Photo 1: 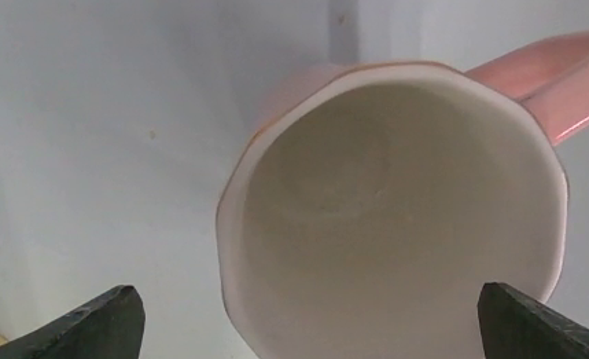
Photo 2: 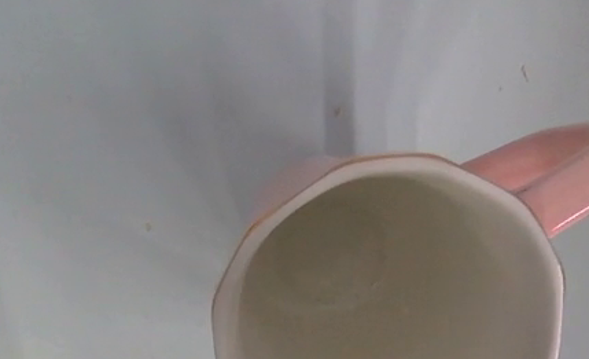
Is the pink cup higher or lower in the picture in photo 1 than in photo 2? higher
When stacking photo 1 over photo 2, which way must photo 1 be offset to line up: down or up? down
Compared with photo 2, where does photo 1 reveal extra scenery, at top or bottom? bottom
